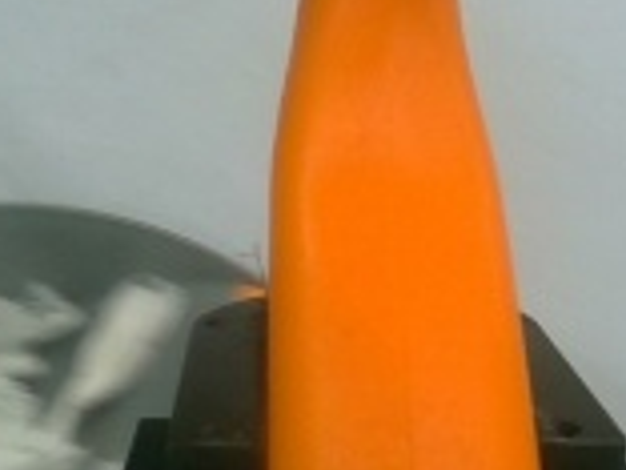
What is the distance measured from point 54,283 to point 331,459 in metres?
0.18

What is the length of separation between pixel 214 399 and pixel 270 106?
0.637 feet

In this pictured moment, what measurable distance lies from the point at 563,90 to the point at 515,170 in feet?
0.11

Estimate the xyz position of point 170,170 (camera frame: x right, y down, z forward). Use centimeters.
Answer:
(-4.2, -1.9, 26.1)

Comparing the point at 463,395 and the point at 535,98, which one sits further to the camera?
the point at 535,98

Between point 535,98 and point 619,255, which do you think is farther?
point 535,98

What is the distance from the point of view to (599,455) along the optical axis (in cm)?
7.8

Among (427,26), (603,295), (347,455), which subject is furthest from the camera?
(603,295)

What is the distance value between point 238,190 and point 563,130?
94 mm

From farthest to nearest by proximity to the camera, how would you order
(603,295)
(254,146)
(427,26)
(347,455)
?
(254,146) > (603,295) > (427,26) > (347,455)

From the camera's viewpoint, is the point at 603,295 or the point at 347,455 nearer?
the point at 347,455

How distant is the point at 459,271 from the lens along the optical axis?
8.3 centimetres

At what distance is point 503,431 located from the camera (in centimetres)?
7.5

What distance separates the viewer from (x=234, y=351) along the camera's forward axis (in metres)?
0.10

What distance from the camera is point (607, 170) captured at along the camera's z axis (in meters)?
0.25

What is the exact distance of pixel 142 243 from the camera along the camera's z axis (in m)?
0.25

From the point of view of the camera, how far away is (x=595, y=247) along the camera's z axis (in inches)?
9.12

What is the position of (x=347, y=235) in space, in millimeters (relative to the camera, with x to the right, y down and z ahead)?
(3, 0, 85)

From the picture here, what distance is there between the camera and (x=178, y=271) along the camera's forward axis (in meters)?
0.24

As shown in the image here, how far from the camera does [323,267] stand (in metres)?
0.08

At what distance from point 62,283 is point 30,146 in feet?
0.18

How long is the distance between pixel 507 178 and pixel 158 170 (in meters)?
0.10

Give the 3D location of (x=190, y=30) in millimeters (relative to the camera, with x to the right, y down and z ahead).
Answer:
(-41, -68, 297)
